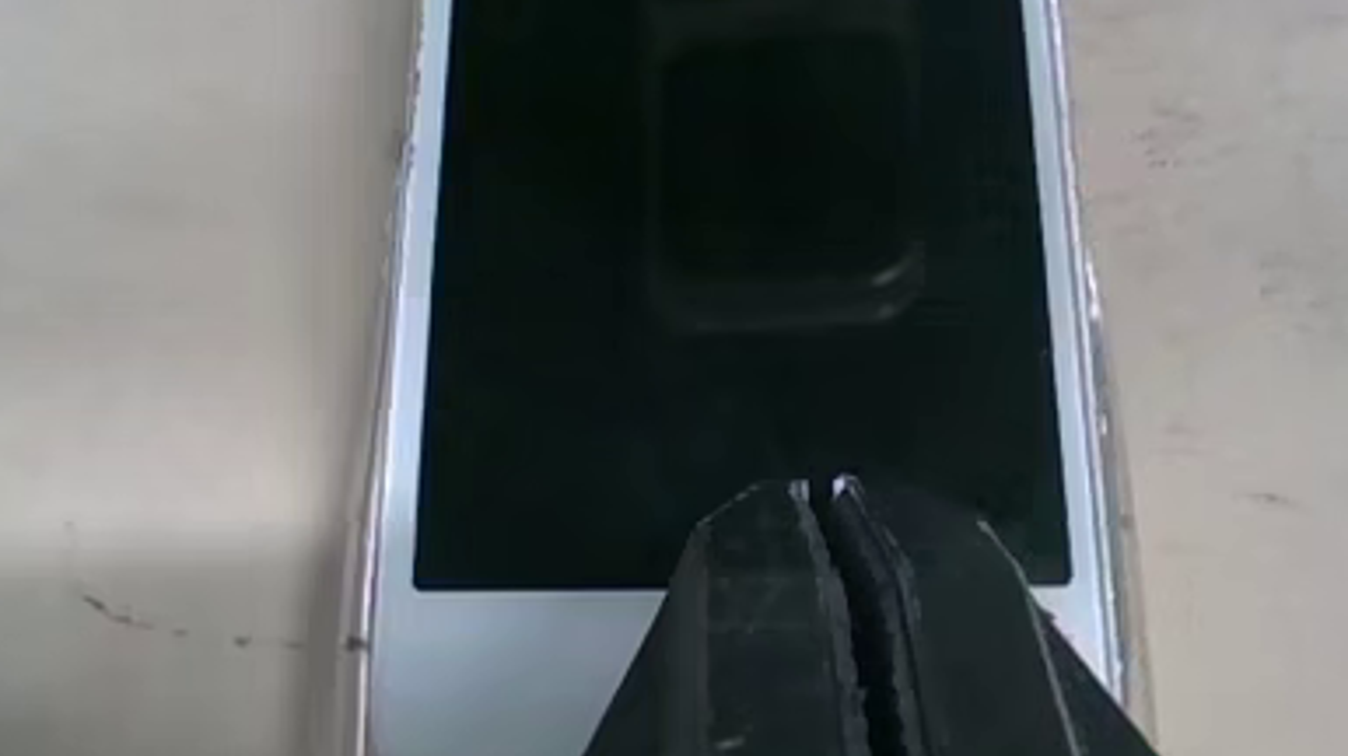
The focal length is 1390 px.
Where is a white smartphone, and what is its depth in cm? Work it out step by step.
Location: (740, 229)
Edges: (397, 229), (1070, 172)
Size in pixels = √((1070 − 397)² + (229 − 172)²) = 675 px
Actual size ≈ 5.5 cm
Distance = focal length × actual size ÷ size in pixels = 1390 × 5.5 ÷ 675 = 11.3 cm
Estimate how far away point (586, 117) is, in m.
0.12
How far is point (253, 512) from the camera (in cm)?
10.7
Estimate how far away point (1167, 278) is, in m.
0.12
